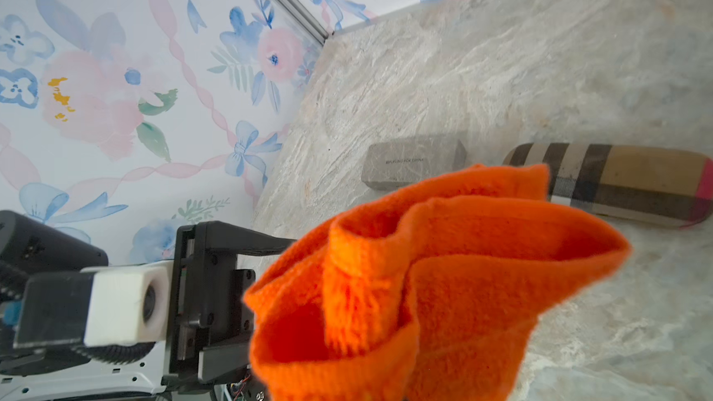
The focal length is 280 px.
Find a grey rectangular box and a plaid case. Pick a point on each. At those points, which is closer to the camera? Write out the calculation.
Grey rectangular box: at (402, 161), depth ≈ 41.6 cm
Plaid case: at (655, 185), depth ≈ 22.8 cm
Comparison: 22.8 < 41.6
Closer to the camera: plaid case
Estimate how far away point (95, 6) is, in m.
0.527
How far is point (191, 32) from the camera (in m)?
0.639
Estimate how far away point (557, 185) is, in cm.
27.4
